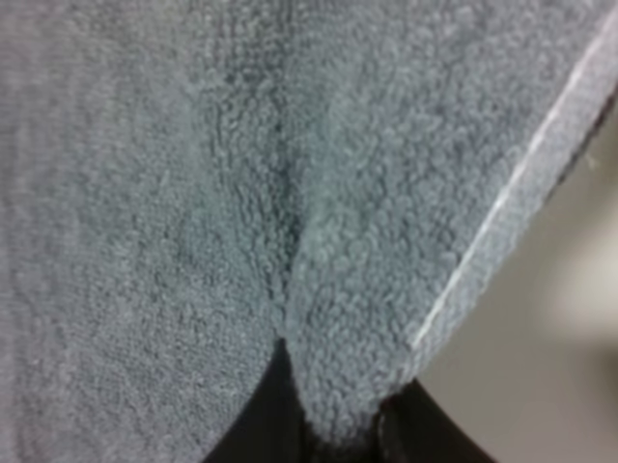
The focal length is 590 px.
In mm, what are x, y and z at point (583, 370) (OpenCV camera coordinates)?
(72, 37, 157)

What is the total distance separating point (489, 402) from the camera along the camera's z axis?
0.533ft

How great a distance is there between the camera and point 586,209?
0.15 metres

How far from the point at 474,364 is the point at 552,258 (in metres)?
0.04

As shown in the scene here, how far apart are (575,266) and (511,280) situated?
0.63 inches

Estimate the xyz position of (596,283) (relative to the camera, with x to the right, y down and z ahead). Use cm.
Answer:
(7.3, 1.3, 15.2)

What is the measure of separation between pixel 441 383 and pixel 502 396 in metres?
0.02

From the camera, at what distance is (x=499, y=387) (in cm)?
16.1

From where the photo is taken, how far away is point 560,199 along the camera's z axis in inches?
5.84

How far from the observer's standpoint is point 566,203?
0.487 feet

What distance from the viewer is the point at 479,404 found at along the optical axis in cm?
16.3

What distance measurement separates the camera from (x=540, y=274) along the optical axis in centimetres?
15.4

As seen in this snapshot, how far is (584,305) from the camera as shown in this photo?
6.06 inches

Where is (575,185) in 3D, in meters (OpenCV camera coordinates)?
(0.065, -0.012, 0.147)

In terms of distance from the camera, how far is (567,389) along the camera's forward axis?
15.9 cm
